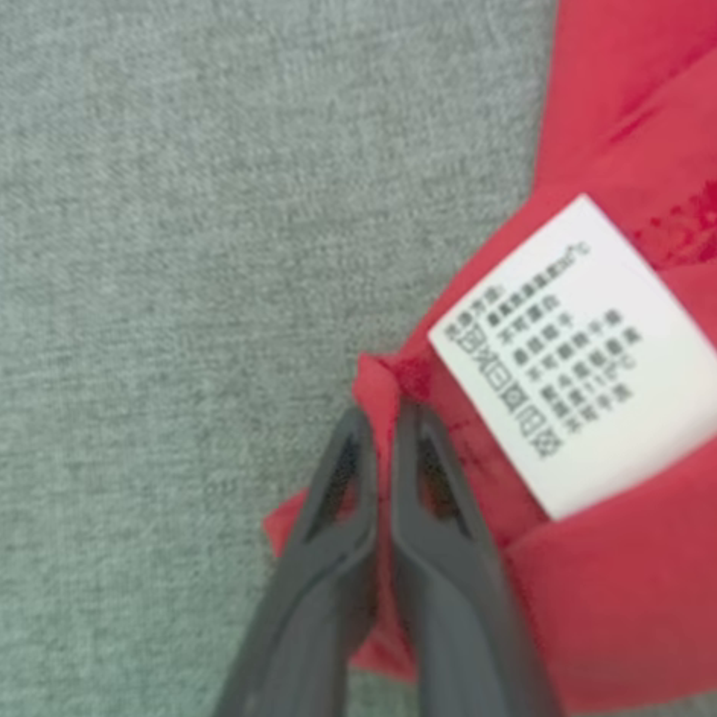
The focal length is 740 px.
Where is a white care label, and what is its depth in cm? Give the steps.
Position in the image: (595, 414)
Edges: (489, 429), (673, 297)
Size in pixels = √((673 - 489)² + (429 - 297)²) = 226 px
True size ≈ 2.6 cm
Depth = focal length · true size / size in pixels = 740 · 2.6 / 226 = 8.5 cm
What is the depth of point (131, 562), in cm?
9.8
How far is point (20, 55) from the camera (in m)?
0.11
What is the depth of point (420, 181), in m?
0.10
